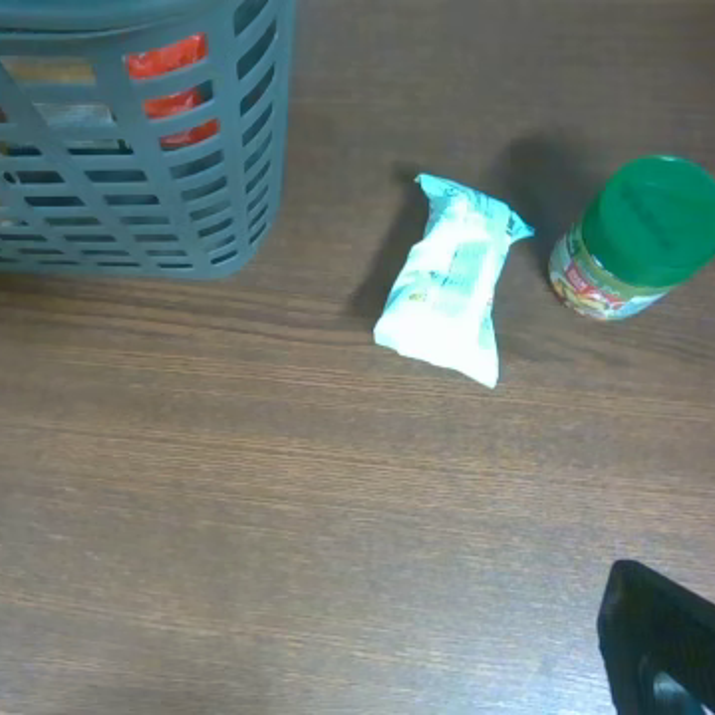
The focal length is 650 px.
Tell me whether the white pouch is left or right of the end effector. Right
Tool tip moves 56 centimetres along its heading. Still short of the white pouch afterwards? No
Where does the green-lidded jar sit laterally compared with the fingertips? 18.5 centimetres to the right
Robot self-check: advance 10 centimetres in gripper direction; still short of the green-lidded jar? Yes
